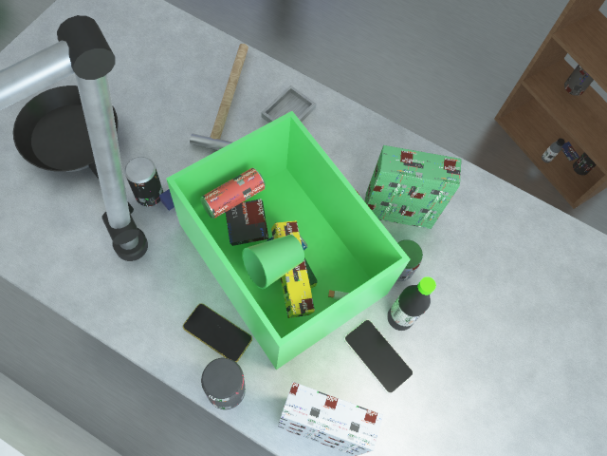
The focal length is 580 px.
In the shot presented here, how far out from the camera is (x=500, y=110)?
2550 mm

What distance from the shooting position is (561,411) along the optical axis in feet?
4.057

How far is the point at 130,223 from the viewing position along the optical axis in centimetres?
119.2

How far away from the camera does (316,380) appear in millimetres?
1227

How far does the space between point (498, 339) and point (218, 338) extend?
0.613m

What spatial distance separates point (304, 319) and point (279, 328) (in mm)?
59

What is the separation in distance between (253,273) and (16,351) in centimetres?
134.0

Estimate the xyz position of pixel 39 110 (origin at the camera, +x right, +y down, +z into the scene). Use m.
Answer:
(-0.643, -0.285, 1.424)

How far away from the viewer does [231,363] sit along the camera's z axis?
1078mm

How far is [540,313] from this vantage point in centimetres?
132.3

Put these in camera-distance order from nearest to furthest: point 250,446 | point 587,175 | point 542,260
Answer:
point 542,260
point 250,446
point 587,175

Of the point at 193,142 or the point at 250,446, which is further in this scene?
the point at 250,446

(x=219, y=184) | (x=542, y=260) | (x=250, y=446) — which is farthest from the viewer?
(x=250, y=446)

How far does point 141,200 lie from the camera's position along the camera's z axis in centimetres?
133.2

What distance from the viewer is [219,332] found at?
4.086ft

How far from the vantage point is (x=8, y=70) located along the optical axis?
74.1cm

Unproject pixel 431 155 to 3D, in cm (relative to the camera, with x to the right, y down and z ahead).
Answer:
(26.5, -15.0, 121.3)

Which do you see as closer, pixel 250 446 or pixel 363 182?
pixel 363 182

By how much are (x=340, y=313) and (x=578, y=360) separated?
562 mm

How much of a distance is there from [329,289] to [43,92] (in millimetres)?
837

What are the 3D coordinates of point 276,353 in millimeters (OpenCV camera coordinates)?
(-51, 238, 1105)

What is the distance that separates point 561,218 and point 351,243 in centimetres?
53.7
